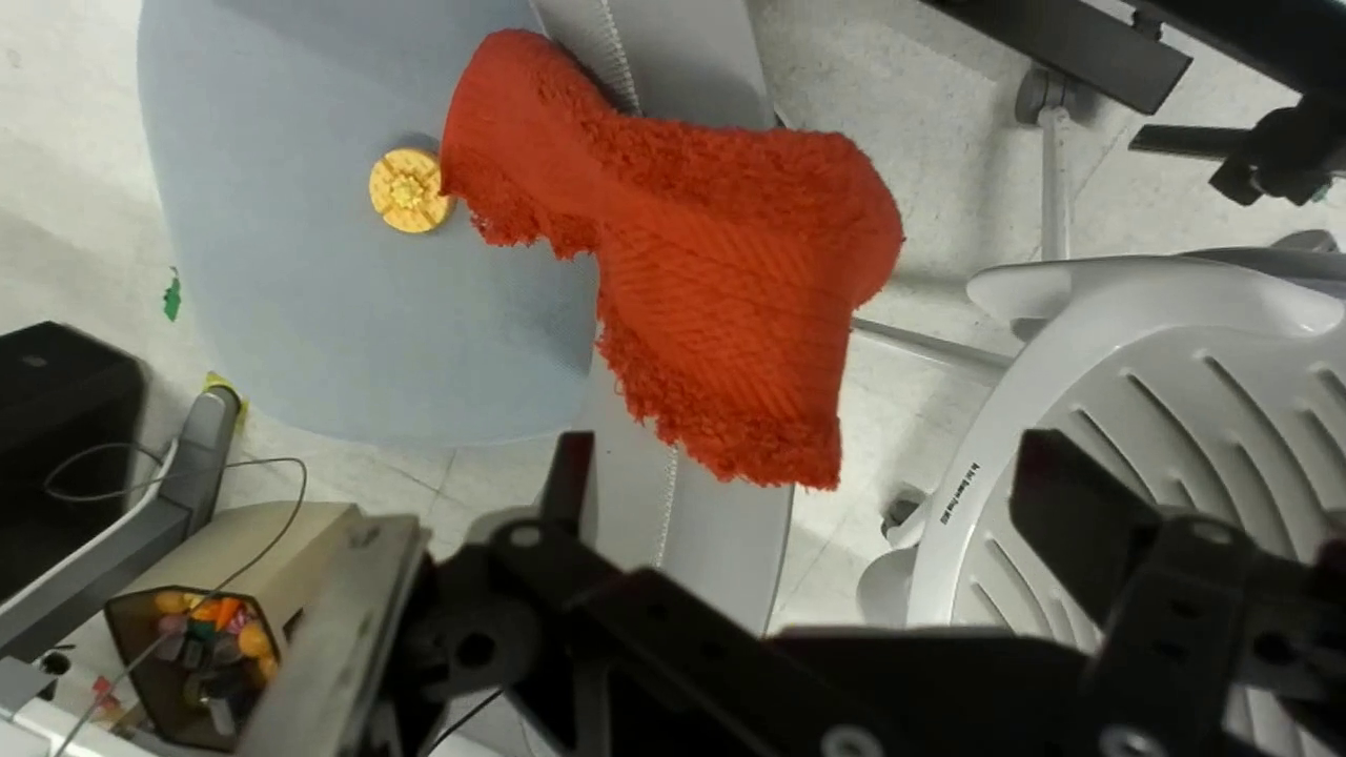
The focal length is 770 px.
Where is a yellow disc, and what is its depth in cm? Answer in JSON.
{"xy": [410, 190], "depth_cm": 67.0}
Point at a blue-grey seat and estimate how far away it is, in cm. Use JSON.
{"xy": [347, 305], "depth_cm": 73.5}
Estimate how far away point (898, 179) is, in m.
1.06
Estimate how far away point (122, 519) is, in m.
1.29
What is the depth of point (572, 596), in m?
0.09
